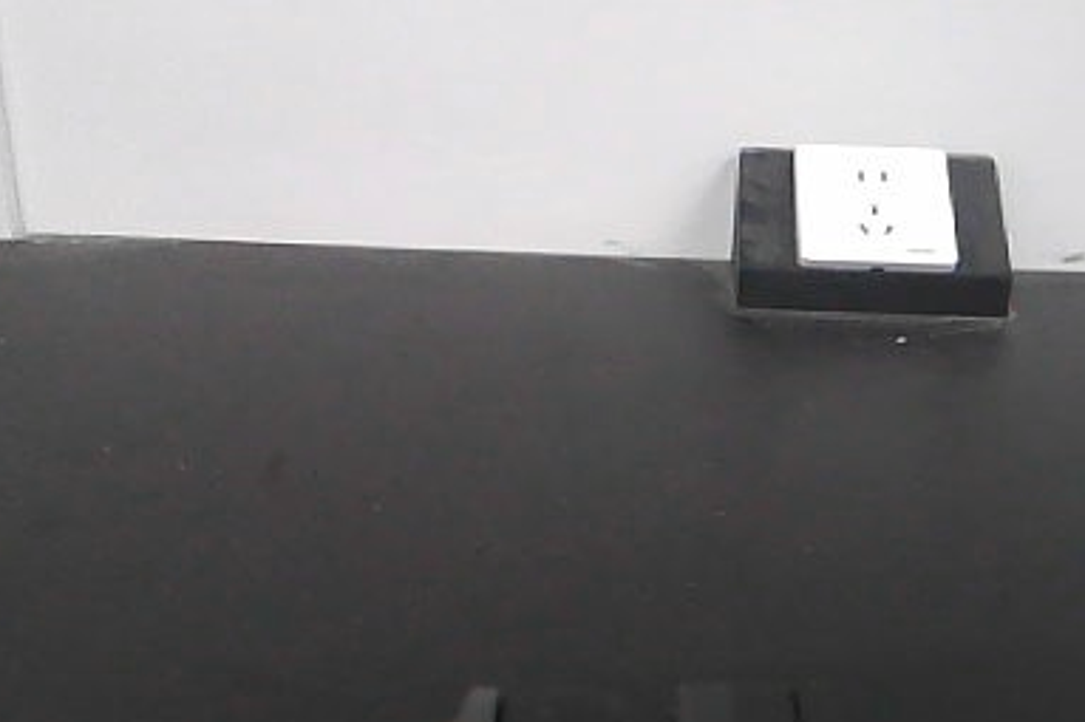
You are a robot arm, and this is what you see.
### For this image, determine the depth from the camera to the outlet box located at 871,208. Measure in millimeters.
764 millimeters

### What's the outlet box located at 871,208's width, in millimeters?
84 millimeters

